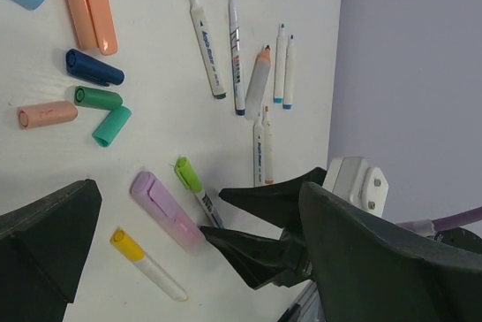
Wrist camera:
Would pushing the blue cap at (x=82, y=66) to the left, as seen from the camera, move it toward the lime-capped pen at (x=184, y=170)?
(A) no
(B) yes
A

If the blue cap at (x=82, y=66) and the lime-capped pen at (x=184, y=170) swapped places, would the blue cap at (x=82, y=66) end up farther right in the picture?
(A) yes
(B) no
A

